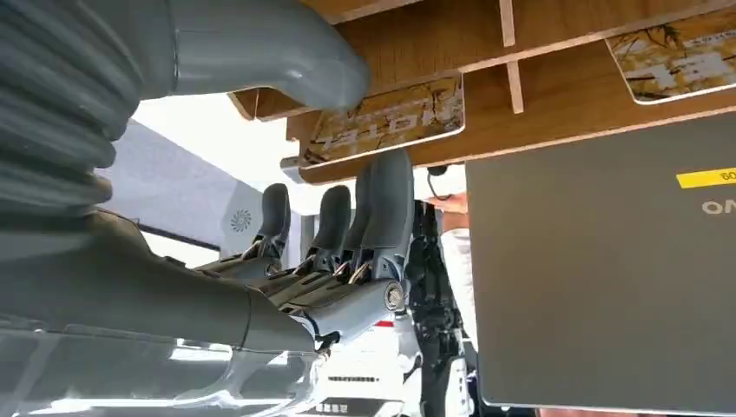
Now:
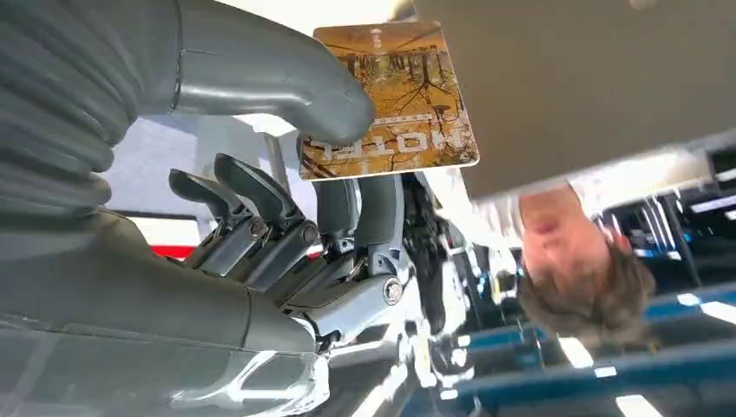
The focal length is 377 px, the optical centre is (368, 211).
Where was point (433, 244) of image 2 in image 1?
[446, 334]
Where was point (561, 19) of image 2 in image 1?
[621, 209]
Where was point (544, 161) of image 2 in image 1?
[579, 376]
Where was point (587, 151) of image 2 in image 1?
[634, 381]
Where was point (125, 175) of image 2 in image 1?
[165, 197]
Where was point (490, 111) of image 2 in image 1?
[525, 294]
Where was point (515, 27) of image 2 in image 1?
[568, 203]
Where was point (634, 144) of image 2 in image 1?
[696, 392]
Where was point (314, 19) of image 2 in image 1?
hidden
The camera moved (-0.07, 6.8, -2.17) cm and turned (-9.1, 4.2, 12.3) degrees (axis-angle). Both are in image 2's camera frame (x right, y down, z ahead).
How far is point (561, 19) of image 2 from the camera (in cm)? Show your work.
Same point in image 1: (621, 209)
Lens distortion: small
Corrected for the turn = (621, 209) rotated by (9.1, -4.2, -12.3) degrees = (576, 100)
Shift in y = 100 - 19 = 81 px
Pixels from centre = 100 - 211 = -111 px
Depth = (focal length * move down - pixels from centre * move ahead) / shift = (377 * 6.8 - (-111) * (-2.17)) / 81 = (2563.6 - 240.87) / 81 = 2322.73 / 81 = 28.7 cm
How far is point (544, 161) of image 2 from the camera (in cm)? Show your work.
Same point in image 1: (579, 376)
Lens distortion: small
Corrected for the turn = (579, 376) rotated by (9.1, -4.2, -12.3) degrees = (557, 263)
Shift in y = 263 - 161 = 102 px
Pixels from centre = 263 - 211 = 52 px
Depth = (focal length * move down - pixels from centre * move ahead) / shift = (377 * 6.8 - 52 * (-2.17)) / 102 = (2563.6 - (-112.84)) / 102 = 2676.44 / 102 = 26.2 cm
